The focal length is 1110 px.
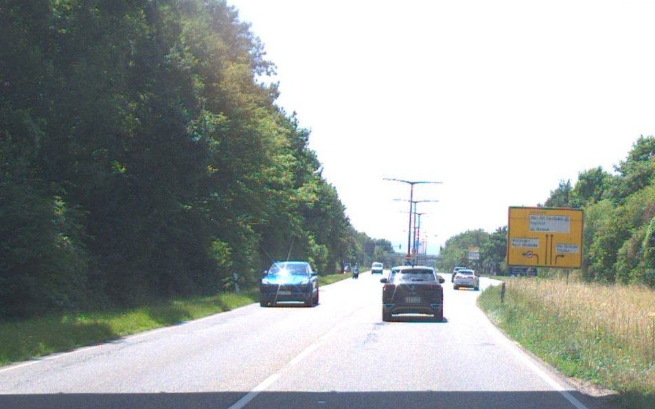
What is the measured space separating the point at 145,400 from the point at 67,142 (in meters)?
24.8

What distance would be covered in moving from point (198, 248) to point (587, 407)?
4466cm

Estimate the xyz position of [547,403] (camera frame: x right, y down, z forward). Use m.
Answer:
(2.48, 2.14, 12.30)

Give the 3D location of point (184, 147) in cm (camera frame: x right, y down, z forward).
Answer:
(-513, -195, 4107)

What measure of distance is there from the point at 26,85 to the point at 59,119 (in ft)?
3.96

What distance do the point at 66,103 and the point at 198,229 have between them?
19.3 m

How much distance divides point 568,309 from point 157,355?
43.6 feet

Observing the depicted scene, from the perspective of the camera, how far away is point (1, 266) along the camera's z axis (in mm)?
27235

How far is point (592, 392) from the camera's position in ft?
46.0

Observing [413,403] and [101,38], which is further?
[101,38]

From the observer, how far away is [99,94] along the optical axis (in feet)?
108

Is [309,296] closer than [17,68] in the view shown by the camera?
No

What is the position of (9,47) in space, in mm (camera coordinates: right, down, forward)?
(-8549, -4019, 31455)

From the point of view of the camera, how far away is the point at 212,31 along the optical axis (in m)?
56.0

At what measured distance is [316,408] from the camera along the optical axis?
11.9 meters

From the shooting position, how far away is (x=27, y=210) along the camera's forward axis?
28.9 m

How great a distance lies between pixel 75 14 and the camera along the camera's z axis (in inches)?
1288

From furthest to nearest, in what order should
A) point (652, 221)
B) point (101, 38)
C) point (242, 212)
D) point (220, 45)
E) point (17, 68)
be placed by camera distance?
point (652, 221) > point (242, 212) > point (220, 45) > point (101, 38) > point (17, 68)

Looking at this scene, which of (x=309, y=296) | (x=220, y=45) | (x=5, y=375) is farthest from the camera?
(x=220, y=45)

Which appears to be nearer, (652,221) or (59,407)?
(59,407)

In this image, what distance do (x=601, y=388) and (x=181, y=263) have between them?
3785cm

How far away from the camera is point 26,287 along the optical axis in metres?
28.2

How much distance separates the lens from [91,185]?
34.8 metres
